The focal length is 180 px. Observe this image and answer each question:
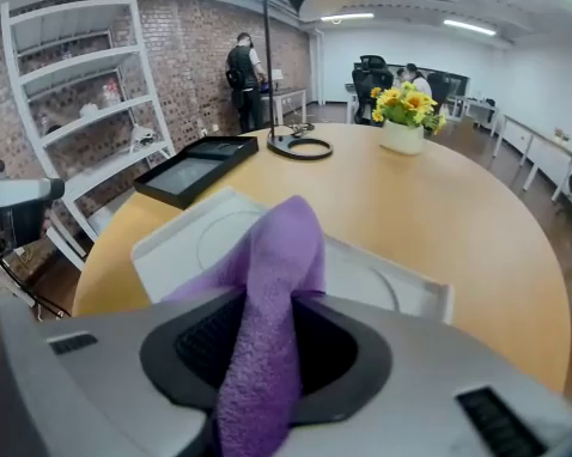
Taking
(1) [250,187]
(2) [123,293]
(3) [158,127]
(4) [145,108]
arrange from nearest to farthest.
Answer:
(2) [123,293], (1) [250,187], (4) [145,108], (3) [158,127]

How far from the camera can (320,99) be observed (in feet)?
15.591

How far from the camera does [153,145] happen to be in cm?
120.3

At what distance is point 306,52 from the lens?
3.856m

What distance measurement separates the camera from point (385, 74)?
1254 mm

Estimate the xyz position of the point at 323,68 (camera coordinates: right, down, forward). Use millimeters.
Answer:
(1250, -4631, 4037)

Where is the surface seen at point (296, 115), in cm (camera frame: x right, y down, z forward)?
(29.1, -267.4, 376.6)

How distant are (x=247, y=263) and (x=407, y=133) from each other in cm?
52.5

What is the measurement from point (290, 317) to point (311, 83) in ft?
21.331

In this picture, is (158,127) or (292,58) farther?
(292,58)

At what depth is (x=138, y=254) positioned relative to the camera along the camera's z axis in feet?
0.484

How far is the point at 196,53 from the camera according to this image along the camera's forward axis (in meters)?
1.547

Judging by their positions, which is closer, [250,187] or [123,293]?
[123,293]

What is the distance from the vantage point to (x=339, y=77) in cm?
403.2

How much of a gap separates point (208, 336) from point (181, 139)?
2.598 meters

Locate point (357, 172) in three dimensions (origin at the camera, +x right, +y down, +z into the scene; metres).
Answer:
(0.159, -0.119, 0.374)

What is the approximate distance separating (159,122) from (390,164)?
1.723 meters

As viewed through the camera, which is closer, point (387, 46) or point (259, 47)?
point (259, 47)

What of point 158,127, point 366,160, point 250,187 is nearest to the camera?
point 250,187

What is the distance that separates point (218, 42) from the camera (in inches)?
67.40

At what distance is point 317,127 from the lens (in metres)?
0.638

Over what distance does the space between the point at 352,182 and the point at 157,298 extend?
0.362 meters

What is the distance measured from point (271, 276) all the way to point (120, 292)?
249mm
